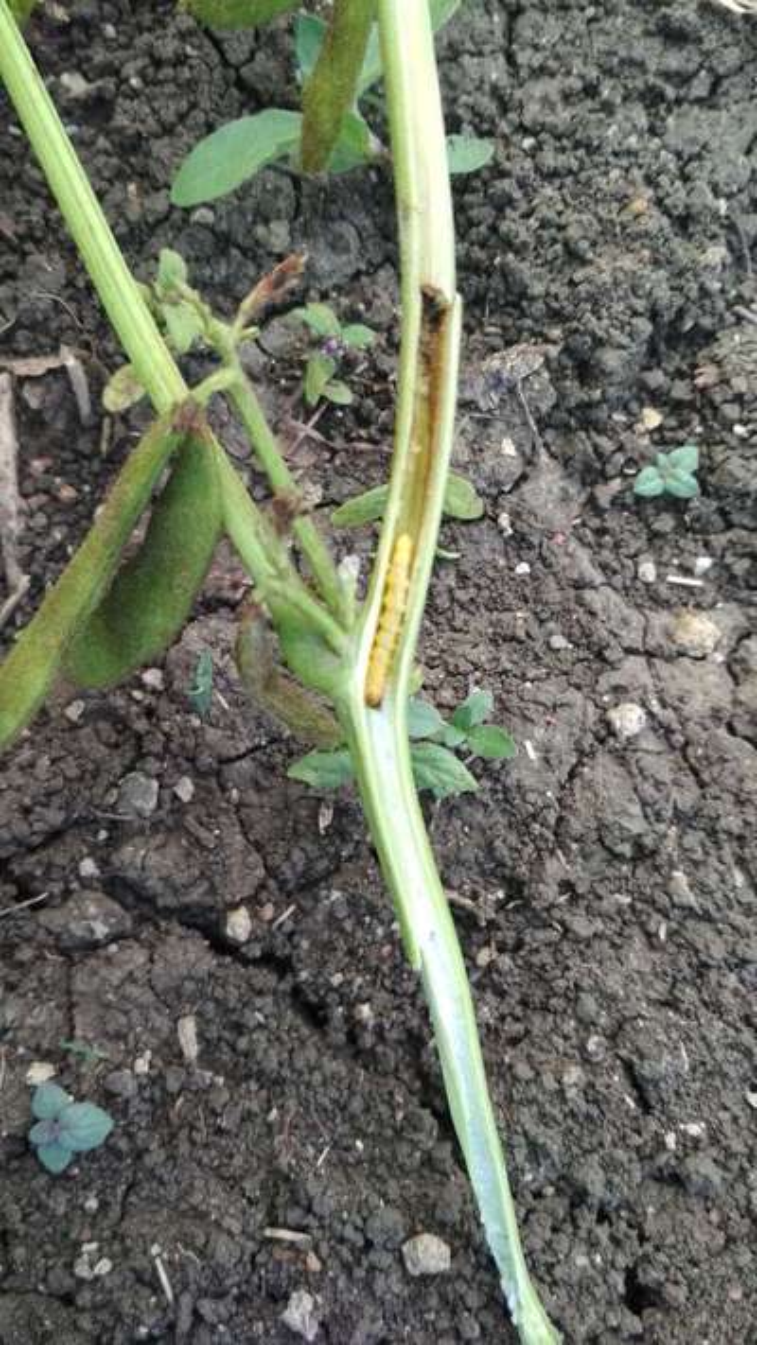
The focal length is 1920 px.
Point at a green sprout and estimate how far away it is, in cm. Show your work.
Pixel: (424, 750)
Endpoints: (290, 778), (508, 733)
Apparent size = √((508 − 290)² + (778 − 733)²) = 223 px
Actual size ≈ 3.2 cm
Distance from the camera = focal length × actual size ÷ apparent size = 1920 × 3.2 ÷ 223 = 27.6 cm
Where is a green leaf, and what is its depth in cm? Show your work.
Pixel: (235, 156)
Endpoints: (171, 197), (299, 114)
Apparent size = √((299 − 171)² + (197 − 114)²) = 153 px
Actual size ≈ 2.3 cm
Distance from the camera = focal length × actual size ÷ apparent size = 1920 × 2.3 ÷ 153 = 28.9 cm
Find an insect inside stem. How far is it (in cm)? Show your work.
Pixel: (388, 619)
Endpoints: (373, 706), (407, 532)
Apparent size = √((407 − 373)² + (706 − 532)²) = 177 px
Actual size ≈ 2.1 cm
Distance from the camera = focal length × actual size ÷ apparent size = 1920 × 2.1 ÷ 177 = 22.8 cm
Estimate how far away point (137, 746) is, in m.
0.286
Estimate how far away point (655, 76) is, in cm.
34.1
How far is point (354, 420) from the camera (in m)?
0.321
